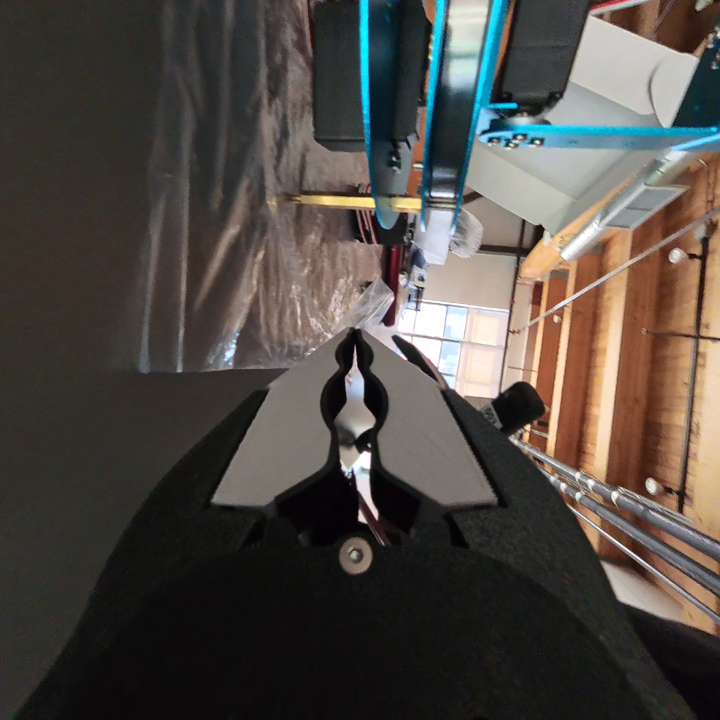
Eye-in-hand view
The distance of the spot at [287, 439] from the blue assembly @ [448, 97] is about 102mm.
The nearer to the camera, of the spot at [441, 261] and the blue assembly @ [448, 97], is the blue assembly @ [448, 97].
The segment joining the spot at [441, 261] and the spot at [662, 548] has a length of 2747mm.
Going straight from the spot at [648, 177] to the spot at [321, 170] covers 3751mm.
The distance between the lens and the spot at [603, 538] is 3006mm.
